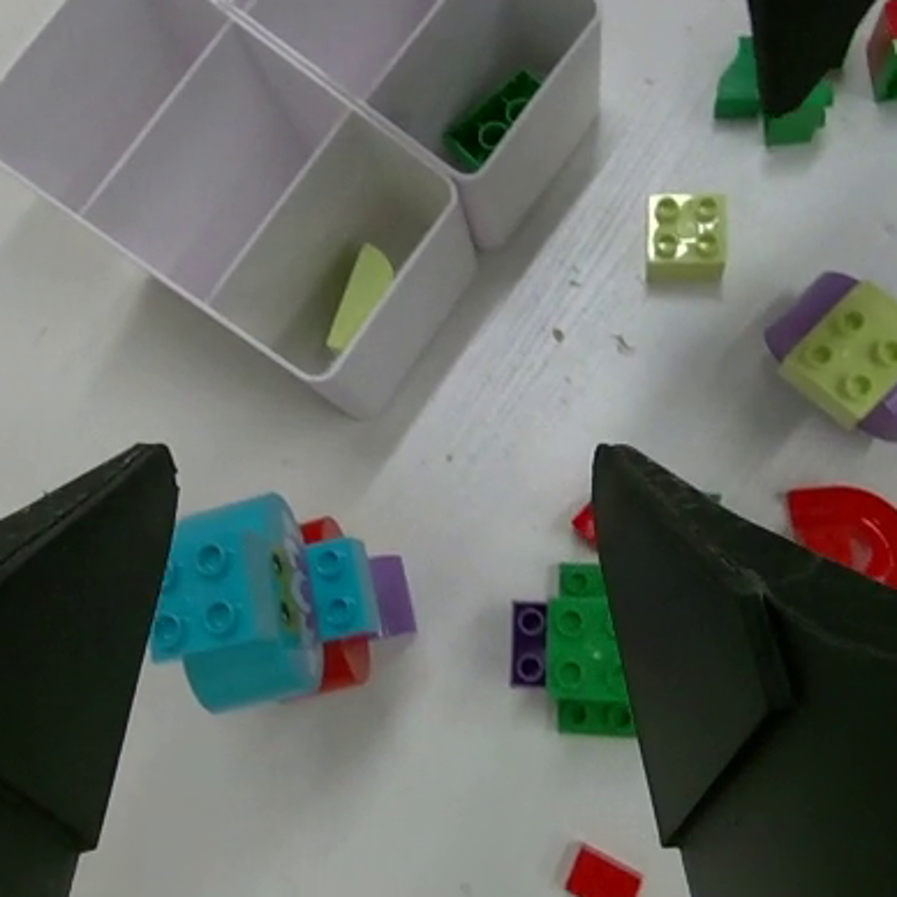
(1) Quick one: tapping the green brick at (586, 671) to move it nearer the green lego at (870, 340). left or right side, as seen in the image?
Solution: left
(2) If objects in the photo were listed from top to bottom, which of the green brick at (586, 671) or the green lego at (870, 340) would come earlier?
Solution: the green lego
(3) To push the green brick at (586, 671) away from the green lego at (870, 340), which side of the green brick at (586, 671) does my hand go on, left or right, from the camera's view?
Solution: right
